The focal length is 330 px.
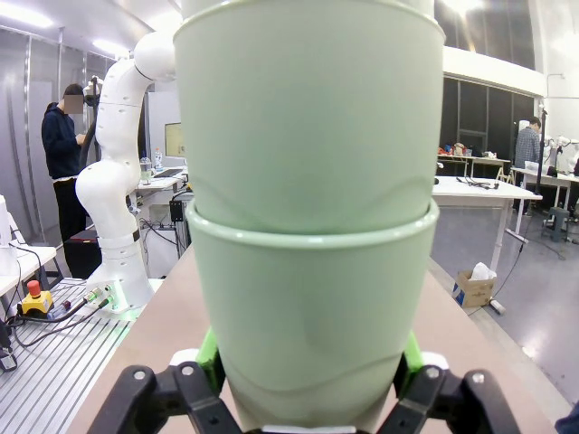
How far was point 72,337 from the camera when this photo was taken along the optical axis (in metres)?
0.665

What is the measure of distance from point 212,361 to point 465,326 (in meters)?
0.520

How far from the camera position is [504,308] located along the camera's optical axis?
79.15 inches

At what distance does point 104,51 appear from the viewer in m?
3.917

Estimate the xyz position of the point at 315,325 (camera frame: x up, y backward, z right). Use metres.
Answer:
(-0.025, -0.085, 0.007)

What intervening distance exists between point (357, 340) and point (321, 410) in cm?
3.1

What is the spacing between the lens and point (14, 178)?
250.1 cm

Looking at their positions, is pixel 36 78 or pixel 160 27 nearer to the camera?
pixel 36 78

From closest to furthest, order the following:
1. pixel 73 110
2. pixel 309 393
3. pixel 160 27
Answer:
pixel 309 393 → pixel 73 110 → pixel 160 27

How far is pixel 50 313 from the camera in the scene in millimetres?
720

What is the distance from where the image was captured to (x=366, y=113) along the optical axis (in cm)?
6.2

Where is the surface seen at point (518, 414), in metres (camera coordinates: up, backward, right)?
(-0.232, -0.291, 0.292)

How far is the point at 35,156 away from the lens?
2839 mm

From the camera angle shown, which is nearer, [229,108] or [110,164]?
[229,108]

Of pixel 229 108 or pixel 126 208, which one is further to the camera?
pixel 126 208

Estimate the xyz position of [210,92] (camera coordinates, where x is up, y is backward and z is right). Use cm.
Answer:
(3.1, -6.5, -1.7)

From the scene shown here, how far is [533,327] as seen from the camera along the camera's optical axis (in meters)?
1.781

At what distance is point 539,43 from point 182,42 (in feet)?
22.250

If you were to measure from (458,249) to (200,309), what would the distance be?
334.6 cm

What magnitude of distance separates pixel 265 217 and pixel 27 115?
4.067m

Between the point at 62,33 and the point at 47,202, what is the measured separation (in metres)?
2.196

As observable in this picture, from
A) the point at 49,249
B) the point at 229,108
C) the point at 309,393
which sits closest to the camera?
the point at 229,108

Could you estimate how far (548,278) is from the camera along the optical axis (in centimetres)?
241.7
